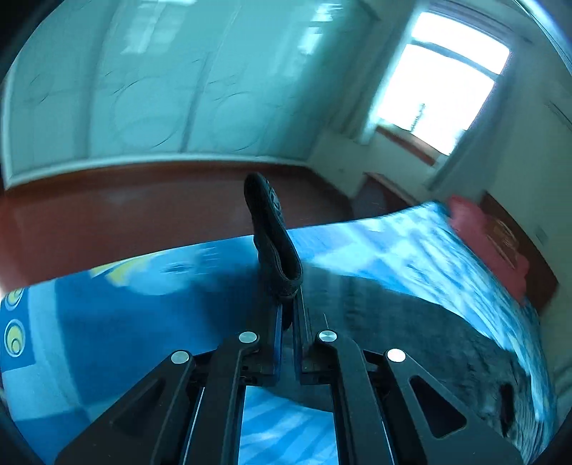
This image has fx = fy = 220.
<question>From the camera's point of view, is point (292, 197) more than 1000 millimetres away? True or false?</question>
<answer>true</answer>
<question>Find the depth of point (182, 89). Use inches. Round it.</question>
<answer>Looks like 43 inches.</answer>
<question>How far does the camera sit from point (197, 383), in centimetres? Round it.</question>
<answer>About 6 centimetres.</answer>
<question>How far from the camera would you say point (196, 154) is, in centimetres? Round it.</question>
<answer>I'd estimate 153 centimetres.</answer>
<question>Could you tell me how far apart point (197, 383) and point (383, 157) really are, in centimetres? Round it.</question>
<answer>I get 215 centimetres.</answer>
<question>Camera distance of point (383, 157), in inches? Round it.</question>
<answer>About 71 inches from the camera.</answer>
